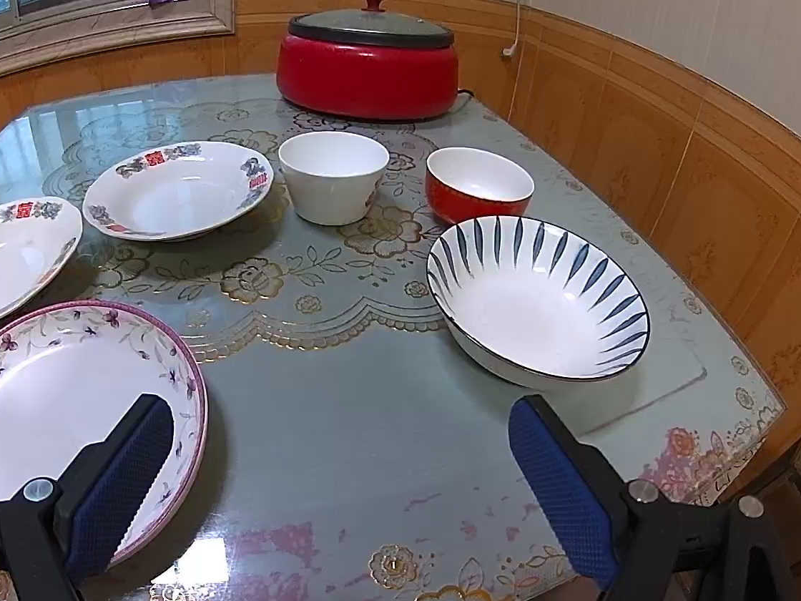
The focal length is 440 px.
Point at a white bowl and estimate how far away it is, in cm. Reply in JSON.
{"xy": [331, 177], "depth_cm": 37.6}
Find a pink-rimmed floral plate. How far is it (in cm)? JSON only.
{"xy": [65, 401], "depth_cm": 24.5}
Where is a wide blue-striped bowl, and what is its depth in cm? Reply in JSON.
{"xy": [540, 300], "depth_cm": 34.2}
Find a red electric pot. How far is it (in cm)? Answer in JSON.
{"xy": [369, 66], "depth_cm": 59.4}
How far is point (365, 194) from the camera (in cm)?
40.3
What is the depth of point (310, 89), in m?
0.643
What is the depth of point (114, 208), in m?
0.395
